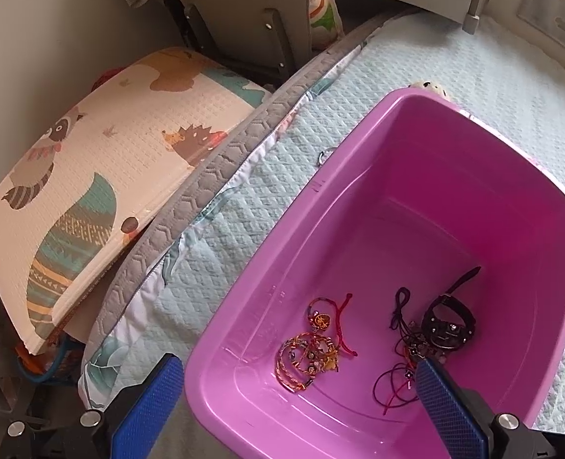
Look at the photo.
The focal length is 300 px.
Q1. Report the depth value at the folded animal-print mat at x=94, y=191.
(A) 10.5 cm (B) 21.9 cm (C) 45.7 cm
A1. C

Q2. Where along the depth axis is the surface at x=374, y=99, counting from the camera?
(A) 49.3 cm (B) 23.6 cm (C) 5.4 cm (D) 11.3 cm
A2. A

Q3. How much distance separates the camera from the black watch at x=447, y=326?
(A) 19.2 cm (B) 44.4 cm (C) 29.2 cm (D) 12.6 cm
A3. C

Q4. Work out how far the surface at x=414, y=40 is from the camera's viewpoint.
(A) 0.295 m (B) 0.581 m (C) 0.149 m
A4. B

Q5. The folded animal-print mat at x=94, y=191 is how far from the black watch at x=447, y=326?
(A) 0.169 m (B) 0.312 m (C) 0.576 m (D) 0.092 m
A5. C

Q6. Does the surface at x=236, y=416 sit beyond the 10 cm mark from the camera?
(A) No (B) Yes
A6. B

